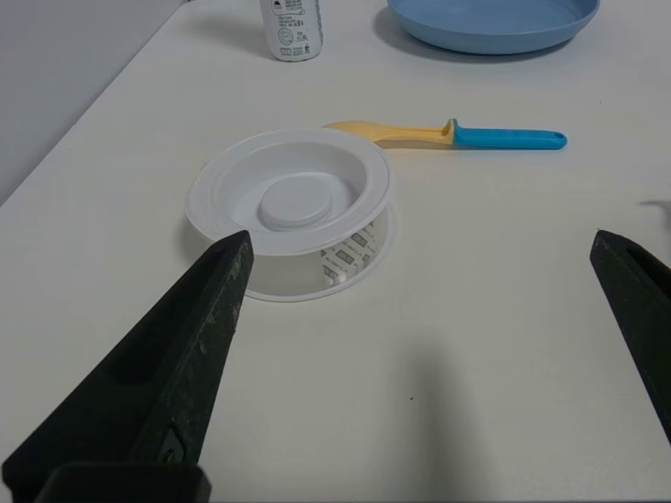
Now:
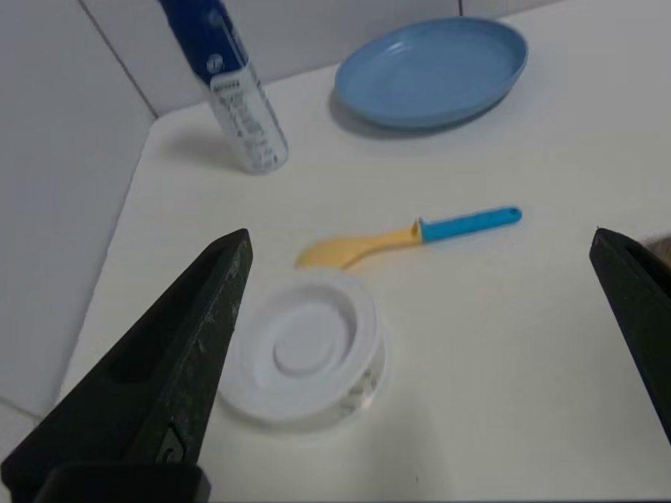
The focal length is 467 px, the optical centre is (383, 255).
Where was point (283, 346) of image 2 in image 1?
[272, 199]
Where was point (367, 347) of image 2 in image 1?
[372, 207]
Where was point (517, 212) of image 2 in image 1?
[562, 137]
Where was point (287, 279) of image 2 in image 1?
[294, 133]
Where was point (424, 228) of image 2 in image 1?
[458, 130]
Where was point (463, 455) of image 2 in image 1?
[457, 350]
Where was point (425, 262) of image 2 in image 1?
[450, 165]
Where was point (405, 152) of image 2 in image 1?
[448, 70]
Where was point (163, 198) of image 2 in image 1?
[176, 64]
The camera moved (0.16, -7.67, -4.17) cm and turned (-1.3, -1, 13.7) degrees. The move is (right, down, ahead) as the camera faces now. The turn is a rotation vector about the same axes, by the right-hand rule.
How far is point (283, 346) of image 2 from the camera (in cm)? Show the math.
In image 1: (272, 199)
Lens distortion: small
Without the rotation = (272, 199) rotated by (1.3, 1, -13.7) degrees = (269, 215)
Disparity in y = 215 − 346 = -131 px
Pixels from centre = 215 − 255 = -40 px
Depth = (focal length × move down − pixels from centre × move ahead) / disparity = (467 × (-7.67) − (-40) × (-4.17)) / (-131) = (-3581.89 − 166.8) / (-131) = -3748.69 / (-131) = 28.6 cm
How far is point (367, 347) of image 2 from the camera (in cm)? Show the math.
In image 1: (372, 207)
Lens distortion: small
Without the rotation = (372, 207) rotated by (1.3, 1, -13.7) degrees = (368, 199)
Disparity in y = 199 − 347 = -148 px
Pixels from centre = 199 − 255 = -56 px
Depth = (focal length × move down − pixels from centre × move ahead) / disparity = (467 × (-7.67) − (-56) × (-4.17)) / (-148) = (-3581.89 − 233.52) / (-148) = -3815.41 / (-148) = 25.8 cm
